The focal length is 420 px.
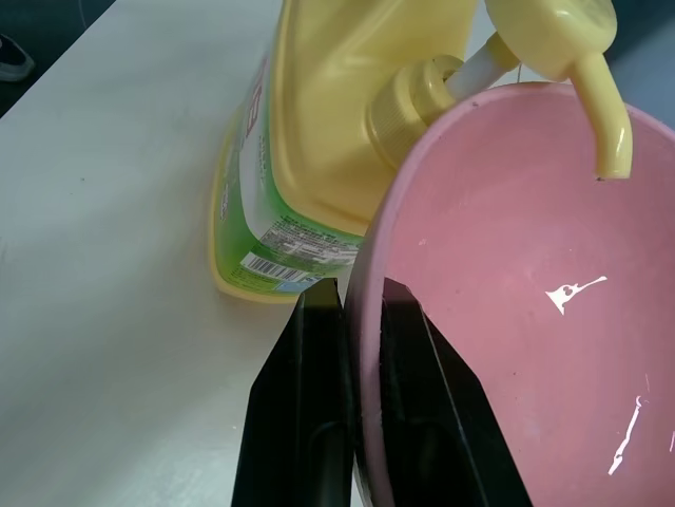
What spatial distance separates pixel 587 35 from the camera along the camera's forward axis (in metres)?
0.082

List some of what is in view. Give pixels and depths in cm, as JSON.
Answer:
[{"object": "bowl", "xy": [505, 317], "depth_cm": 14.3}, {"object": "pump spout", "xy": [596, 100], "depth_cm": 8.2}]

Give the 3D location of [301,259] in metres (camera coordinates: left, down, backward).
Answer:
(0.013, 0.003, -0.170)

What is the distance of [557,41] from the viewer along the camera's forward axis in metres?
0.083

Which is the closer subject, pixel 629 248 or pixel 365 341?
pixel 365 341

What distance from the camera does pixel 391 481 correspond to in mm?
60

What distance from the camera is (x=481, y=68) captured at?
0.095 meters

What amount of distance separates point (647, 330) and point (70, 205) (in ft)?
0.885

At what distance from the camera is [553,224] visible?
0.460ft

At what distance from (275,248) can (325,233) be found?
0.028 meters

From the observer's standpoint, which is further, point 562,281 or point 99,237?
point 99,237

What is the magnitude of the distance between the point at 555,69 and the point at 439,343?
6.4 cm

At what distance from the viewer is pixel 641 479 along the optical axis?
5.40 inches

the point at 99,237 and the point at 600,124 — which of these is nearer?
the point at 600,124

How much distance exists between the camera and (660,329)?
0.144 meters

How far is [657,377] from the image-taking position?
0.472 feet

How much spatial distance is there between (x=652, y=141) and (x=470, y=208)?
52 millimetres

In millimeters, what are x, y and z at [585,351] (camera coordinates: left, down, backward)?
(-91, 35, -148)
